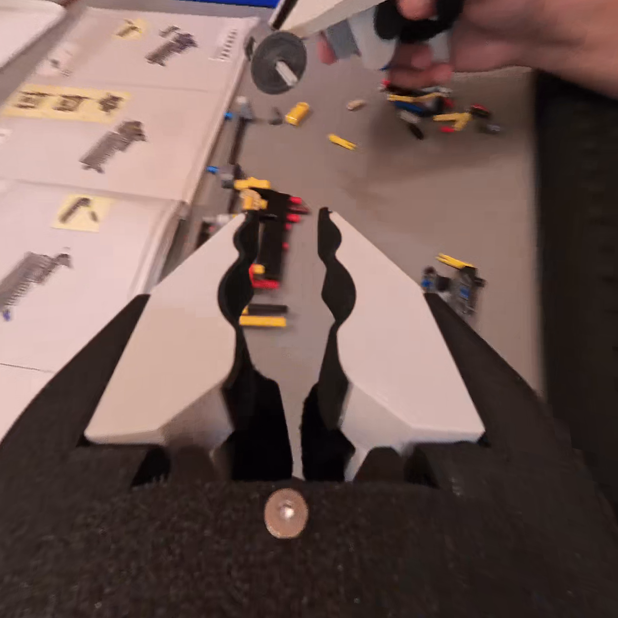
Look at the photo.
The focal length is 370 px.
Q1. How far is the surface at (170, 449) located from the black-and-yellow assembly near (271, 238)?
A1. Around 18.1 cm.

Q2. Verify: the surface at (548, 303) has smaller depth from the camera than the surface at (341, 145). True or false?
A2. True.

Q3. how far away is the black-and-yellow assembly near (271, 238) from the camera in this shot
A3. Around 23.2 cm.

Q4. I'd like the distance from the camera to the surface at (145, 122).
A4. Around 27.8 cm.

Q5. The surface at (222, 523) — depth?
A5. Around 5.3 cm.

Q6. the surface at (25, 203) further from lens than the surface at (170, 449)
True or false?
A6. True.

